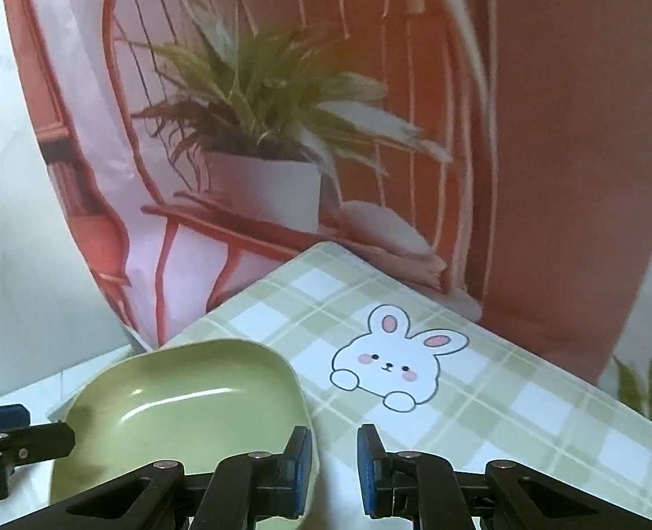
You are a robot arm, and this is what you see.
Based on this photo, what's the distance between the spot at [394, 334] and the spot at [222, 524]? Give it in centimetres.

Roughly 25.9 cm in a straight line.

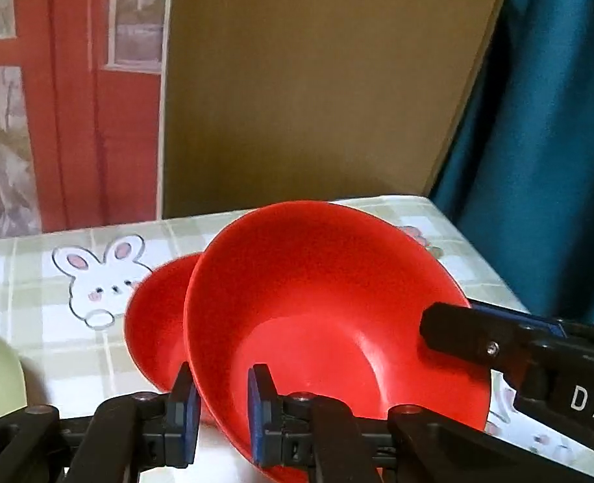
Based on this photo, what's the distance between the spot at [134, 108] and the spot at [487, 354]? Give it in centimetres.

Roughly 28.7 cm in a straight line.

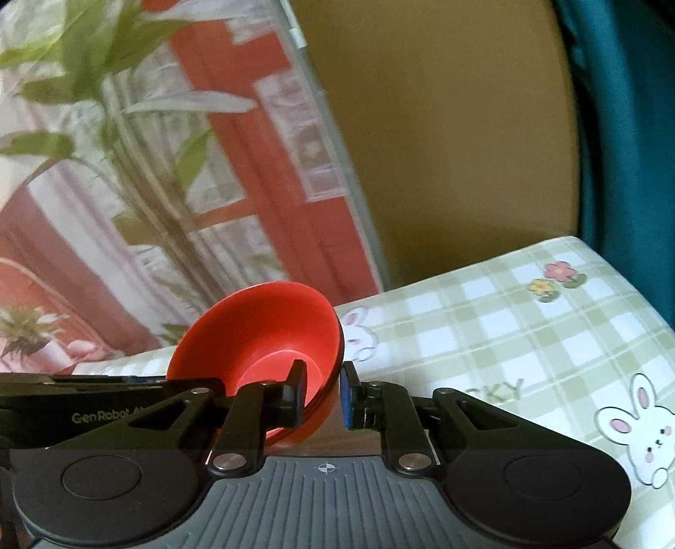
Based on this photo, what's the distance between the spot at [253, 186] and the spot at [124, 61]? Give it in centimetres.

Roughly 22.3 cm in a straight line.

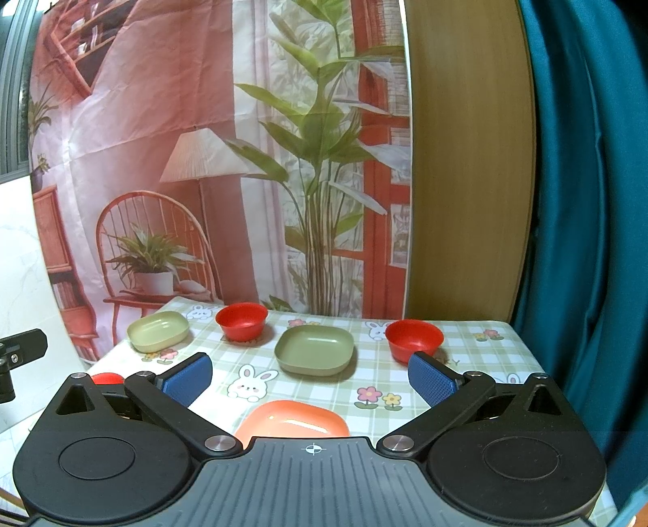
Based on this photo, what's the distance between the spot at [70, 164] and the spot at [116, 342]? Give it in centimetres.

Roughly 64.1 cm in a straight line.

